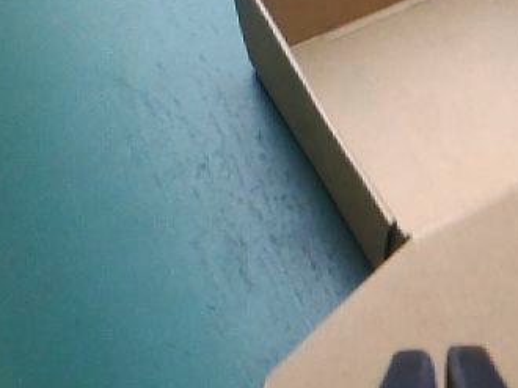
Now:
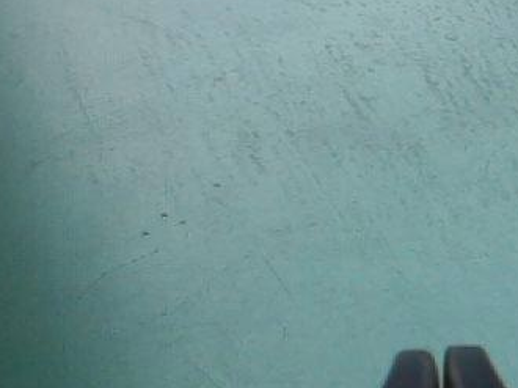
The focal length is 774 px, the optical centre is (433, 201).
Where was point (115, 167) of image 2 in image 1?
[122, 292]
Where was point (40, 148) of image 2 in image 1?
[51, 270]
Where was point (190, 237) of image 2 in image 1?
[197, 377]
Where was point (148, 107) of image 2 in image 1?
[142, 211]
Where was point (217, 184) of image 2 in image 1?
[214, 311]
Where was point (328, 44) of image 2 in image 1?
hidden
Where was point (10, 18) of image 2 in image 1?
out of view
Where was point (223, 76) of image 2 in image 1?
[208, 165]
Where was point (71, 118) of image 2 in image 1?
[73, 229]
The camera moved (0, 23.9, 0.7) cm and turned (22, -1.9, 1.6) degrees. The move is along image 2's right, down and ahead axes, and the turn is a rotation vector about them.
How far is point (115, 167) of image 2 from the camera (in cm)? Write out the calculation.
Match in image 1: (122, 292)
Lens distortion: small
Corrected for the turn = (122, 292) rotated by (-22, 1.9, -1.6) degrees = (120, 631)
Disparity in y = 631 − 167 = 464 px
Pixels from centre = 631 − 201 = 430 px
Depth = (focal length × move down − pixels from centre × move ahead) / disparity = (774 × 23.9 − 430 × 0.7) / 464 = (18498.6 − 301) / 464 = 18197.6 / 464 = 39.2 cm
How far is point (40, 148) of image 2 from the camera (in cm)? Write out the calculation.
Match in image 1: (51, 270)
Lens distortion: small
Corrected for the turn = (51, 270) rotated by (-22, 1.9, -1.6) degrees = (46, 605)
Disparity in y = 605 − 148 = 457 px
Pixels from centre = 605 − 201 = 404 px
Depth = (focal length × move down − pixels from centre × move ahead) / disparity = (774 × 23.9 − 404 × 0.7) / 457 = (18498.6 − 282.8) / 457 = 18215.8 / 457 = 39.9 cm
